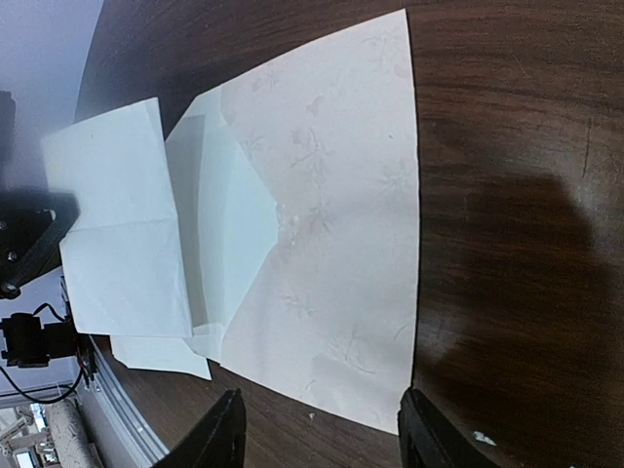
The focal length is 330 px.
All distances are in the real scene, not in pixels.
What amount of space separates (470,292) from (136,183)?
15.9cm

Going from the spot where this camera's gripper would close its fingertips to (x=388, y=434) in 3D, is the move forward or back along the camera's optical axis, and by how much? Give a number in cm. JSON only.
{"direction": "forward", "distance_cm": 1.8}

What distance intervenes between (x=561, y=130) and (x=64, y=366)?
0.935 metres

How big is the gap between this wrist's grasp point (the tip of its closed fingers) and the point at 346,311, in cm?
4.0

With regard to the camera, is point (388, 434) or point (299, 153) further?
point (299, 153)

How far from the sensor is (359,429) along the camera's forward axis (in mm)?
118

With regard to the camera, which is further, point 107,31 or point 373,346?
point 107,31

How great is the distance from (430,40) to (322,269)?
95 millimetres

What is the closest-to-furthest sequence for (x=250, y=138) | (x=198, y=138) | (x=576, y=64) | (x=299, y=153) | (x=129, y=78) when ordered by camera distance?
(x=576, y=64), (x=299, y=153), (x=250, y=138), (x=198, y=138), (x=129, y=78)

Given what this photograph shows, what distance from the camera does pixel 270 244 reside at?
5.77 inches

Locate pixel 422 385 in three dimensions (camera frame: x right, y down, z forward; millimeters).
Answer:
(37, 53, 103)

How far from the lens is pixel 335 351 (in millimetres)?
125

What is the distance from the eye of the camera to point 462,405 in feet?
0.305

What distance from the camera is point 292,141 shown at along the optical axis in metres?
0.138

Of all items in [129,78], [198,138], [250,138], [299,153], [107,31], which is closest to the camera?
[299,153]

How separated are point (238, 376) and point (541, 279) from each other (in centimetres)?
15.3

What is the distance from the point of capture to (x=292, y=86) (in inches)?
5.41

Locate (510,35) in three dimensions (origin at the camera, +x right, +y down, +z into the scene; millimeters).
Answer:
(62, -63, 81)

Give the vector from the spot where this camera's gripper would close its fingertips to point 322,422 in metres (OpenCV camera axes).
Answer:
(0.001, 0.030, 0.038)

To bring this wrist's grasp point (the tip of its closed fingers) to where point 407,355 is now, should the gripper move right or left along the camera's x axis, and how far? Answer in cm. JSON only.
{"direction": "right", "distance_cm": 3.0}

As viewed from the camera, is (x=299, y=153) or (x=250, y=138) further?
(x=250, y=138)

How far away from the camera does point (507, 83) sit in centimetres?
8.3

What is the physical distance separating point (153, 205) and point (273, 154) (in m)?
0.069

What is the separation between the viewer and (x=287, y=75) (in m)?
0.140

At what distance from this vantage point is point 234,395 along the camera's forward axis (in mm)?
86

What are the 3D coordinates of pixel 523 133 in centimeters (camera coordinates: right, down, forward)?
(6.1, -2.9, 8.2)

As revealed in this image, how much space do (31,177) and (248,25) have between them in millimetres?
635
